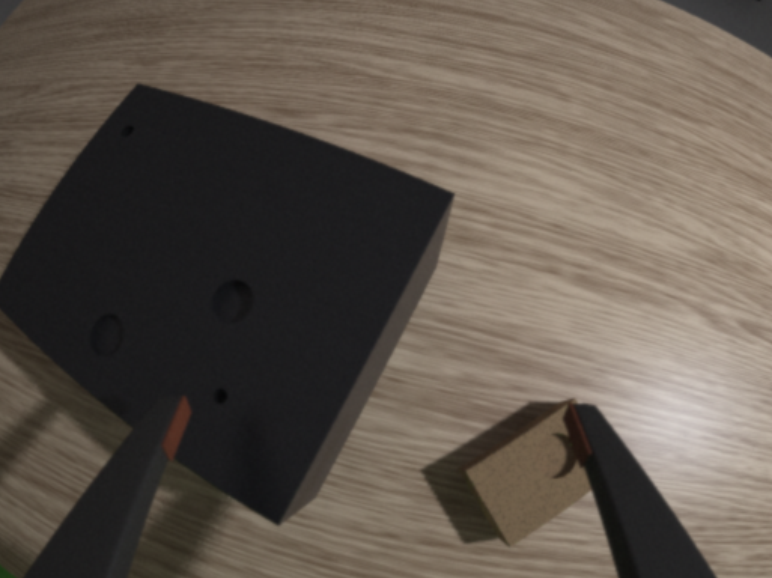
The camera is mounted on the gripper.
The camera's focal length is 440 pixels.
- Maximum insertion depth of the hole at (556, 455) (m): 0.005
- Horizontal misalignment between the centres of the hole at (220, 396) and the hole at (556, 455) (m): 0.131
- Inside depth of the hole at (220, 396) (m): 0.007
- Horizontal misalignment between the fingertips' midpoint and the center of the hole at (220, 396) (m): 0.052
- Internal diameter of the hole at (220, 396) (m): 0.005
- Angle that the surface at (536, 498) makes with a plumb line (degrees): 90
